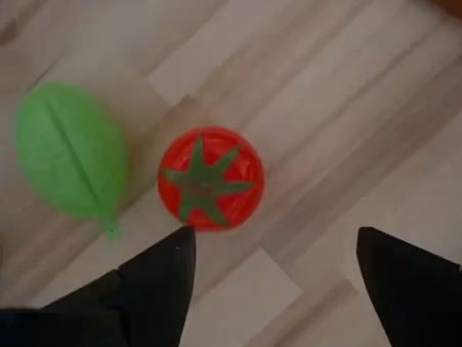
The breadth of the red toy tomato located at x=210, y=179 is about 5.1 centimetres.
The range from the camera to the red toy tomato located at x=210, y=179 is 15.4 centimetres.
